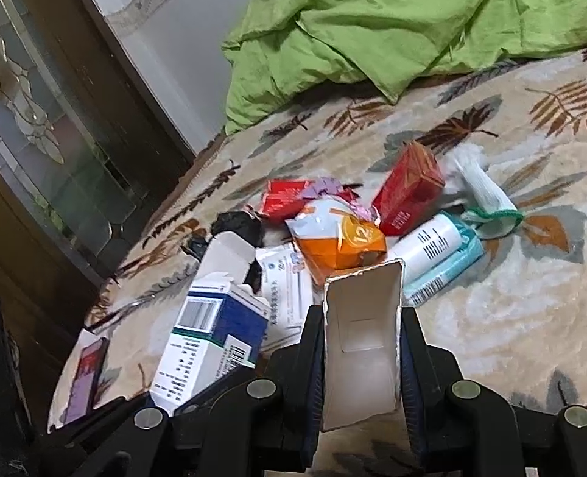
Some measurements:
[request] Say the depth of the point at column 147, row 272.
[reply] 57.3 centimetres from the camera.
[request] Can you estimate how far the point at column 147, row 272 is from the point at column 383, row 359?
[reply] Approximately 53.8 centimetres.
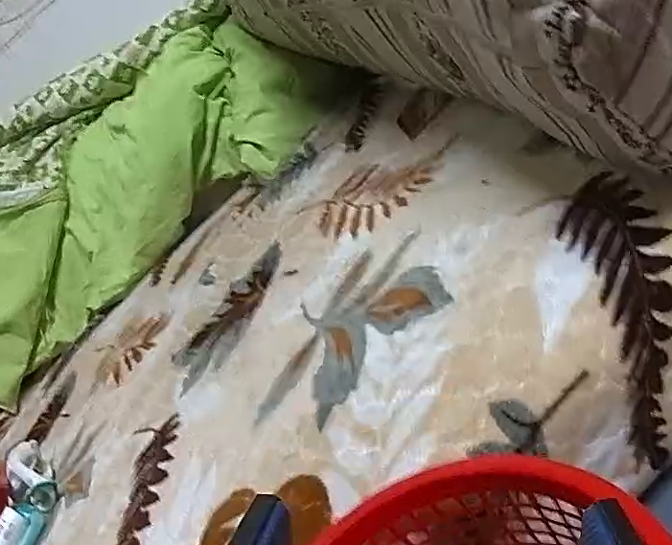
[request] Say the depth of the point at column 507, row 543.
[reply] 27.0 centimetres from the camera.
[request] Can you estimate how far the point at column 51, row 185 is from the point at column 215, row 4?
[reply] Approximately 39.1 centimetres.
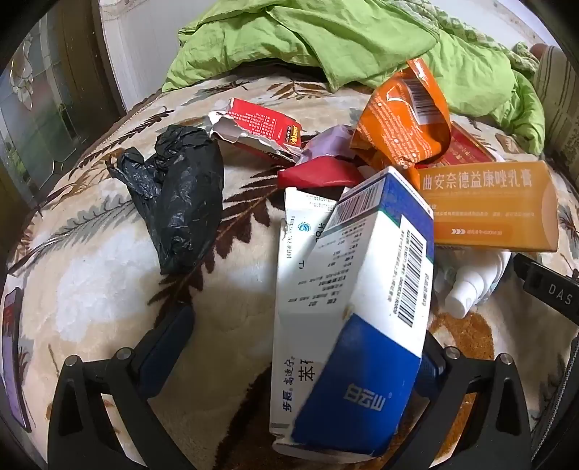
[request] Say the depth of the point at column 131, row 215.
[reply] 15.6 centimetres from the camera.
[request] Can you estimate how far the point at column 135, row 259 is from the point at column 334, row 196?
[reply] Approximately 13.7 centimetres.
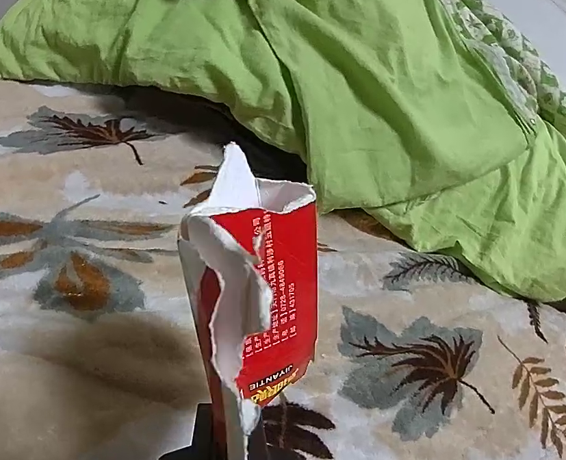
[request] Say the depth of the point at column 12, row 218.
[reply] 23.2 centimetres from the camera.
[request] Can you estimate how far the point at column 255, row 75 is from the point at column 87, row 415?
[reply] Approximately 31.3 centimetres.
